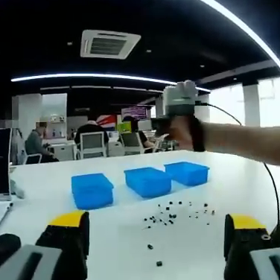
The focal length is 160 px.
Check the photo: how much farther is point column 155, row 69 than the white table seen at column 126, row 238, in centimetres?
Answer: 347
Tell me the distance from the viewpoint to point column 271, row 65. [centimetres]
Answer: 243
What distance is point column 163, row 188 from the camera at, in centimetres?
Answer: 48
